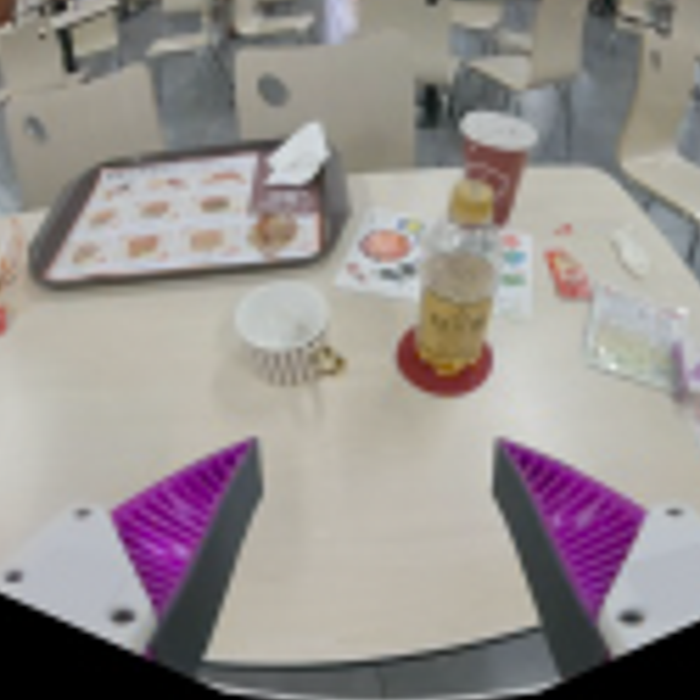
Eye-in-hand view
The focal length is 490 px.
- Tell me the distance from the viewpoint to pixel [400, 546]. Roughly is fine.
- 34 cm
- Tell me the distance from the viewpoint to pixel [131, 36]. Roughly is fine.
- 398 cm
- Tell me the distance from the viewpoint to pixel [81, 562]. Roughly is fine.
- 8 cm
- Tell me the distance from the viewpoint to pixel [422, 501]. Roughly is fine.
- 37 cm
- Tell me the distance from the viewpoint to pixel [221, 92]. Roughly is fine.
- 292 cm
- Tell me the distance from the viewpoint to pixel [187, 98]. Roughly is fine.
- 290 cm
